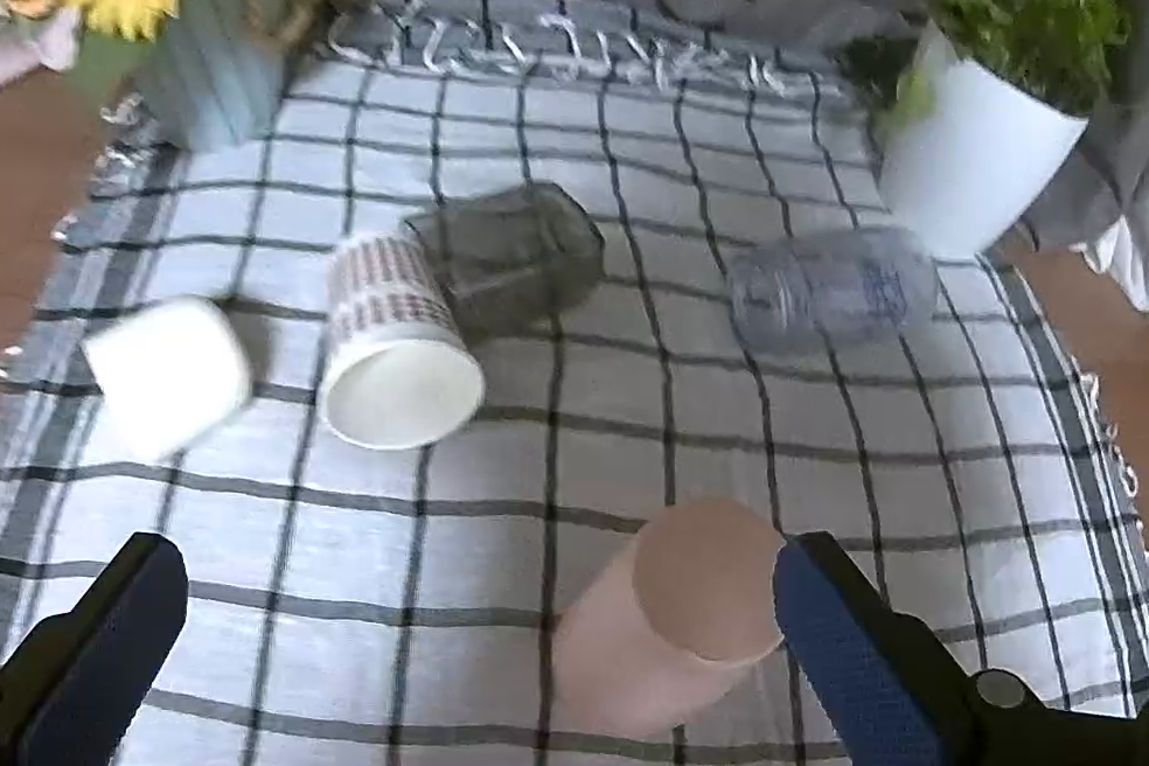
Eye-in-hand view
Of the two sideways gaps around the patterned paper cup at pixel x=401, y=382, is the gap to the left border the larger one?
No

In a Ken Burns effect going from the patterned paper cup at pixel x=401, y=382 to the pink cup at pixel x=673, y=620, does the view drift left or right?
Right

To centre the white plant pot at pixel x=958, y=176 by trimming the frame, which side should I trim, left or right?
Left

